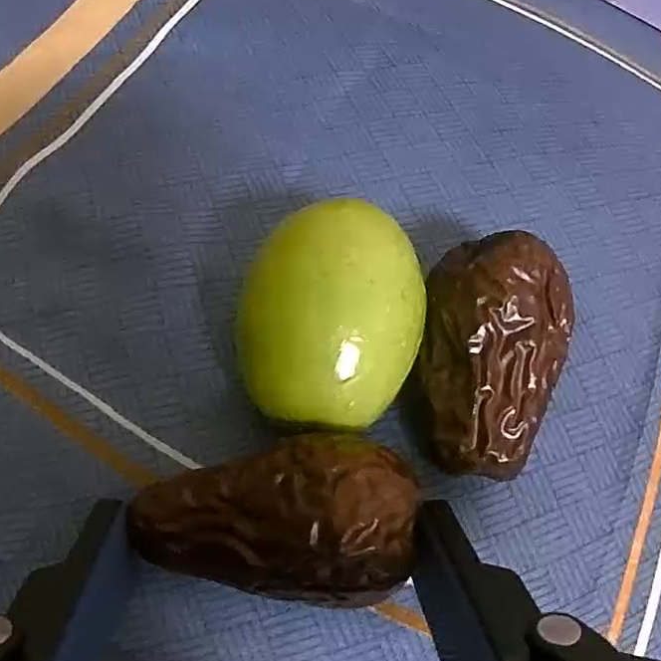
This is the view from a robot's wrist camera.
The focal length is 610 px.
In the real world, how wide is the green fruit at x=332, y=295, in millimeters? Approximately 37 mm.
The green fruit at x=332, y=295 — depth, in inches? Roughly 4.5 in.
